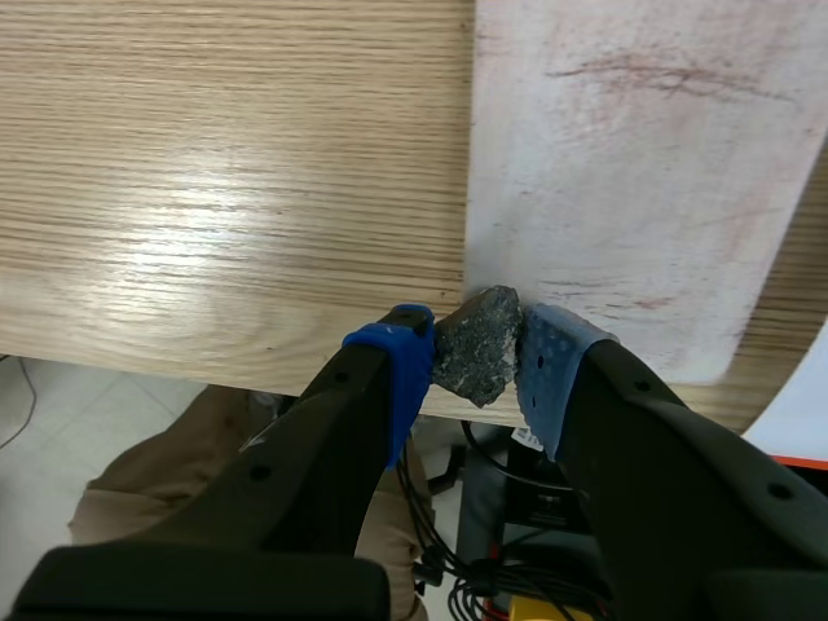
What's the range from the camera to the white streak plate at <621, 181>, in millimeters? 102 mm
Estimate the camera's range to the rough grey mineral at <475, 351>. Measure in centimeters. 14.2 cm
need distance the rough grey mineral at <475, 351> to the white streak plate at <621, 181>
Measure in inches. 2.3 in
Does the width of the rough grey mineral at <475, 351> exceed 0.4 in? yes
